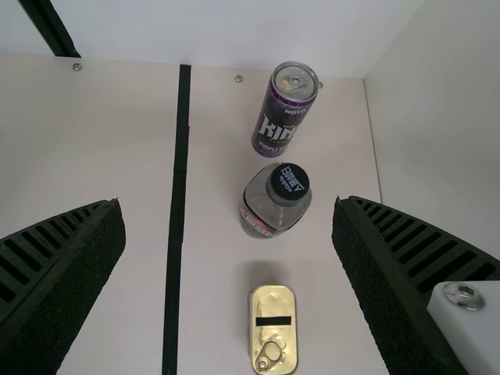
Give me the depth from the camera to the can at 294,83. 34.2 centimeters.
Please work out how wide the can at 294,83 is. 5.4 centimeters.
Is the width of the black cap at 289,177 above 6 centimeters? No.
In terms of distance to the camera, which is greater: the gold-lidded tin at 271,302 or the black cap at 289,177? The gold-lidded tin.
